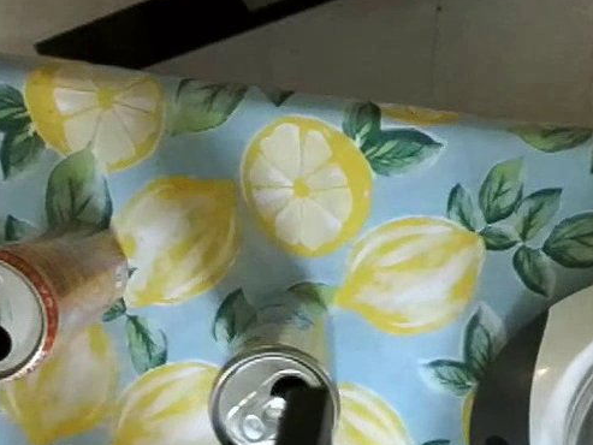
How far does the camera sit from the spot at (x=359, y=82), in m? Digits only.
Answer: 1.28
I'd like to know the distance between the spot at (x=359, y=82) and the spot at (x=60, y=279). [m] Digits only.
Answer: 0.93
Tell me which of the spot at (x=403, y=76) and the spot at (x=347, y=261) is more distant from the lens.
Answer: spot at (x=403, y=76)
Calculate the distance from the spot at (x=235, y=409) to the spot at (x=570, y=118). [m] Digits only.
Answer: 1.02
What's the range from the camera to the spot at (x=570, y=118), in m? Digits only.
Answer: 1.28
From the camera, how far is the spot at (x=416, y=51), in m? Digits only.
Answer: 1.27
